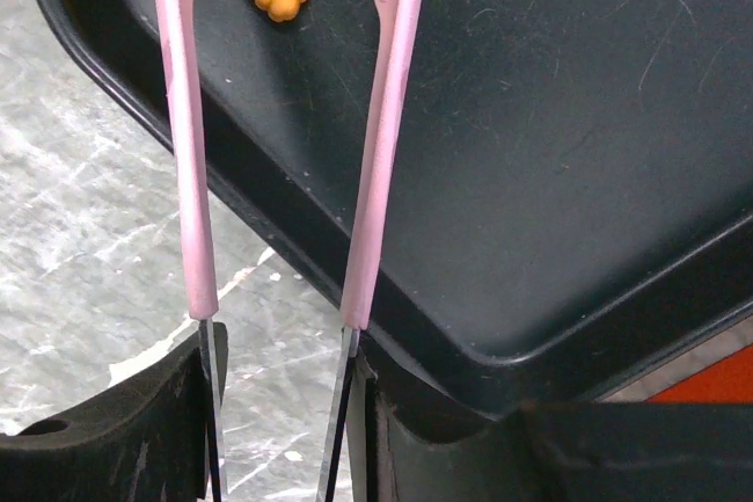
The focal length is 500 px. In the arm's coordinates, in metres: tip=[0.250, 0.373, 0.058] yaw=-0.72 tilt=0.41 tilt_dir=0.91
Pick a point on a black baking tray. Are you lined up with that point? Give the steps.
Black baking tray: at (586, 241)
Spot straight below the gripper: (293, 266)
Offset right in the picture ≈ 0.108 m
Offset up in the picture ≈ 0.010 m
Picture right, in the arm's axes = (cos(yaw), sin(yaw)) = (cos(-0.72), sin(-0.72)) = (0.752, -0.659)
Picture up, in the arm's axes = (-sin(yaw), cos(yaw)) = (0.659, 0.752)
Move = offset right × picture right + offset up × picture up = 0.108 × (0.752, -0.659) + 0.010 × (0.659, 0.752) = (0.088, -0.064) m
New position = tip + move = (0.250, 0.373) + (0.088, -0.064) = (0.338, 0.309) m
Distance to move = √(0.088² + (-0.064)²) = 0.109 m
Lined up (within 0.02 m)? 0.109 ≥ 0.02, so no
